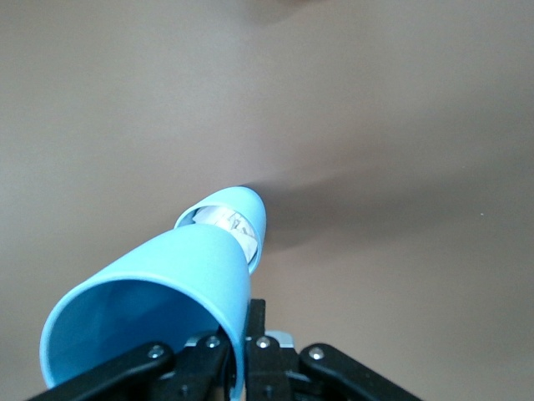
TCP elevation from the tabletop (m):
0.211
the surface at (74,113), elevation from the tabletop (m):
0.000
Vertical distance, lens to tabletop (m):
0.349
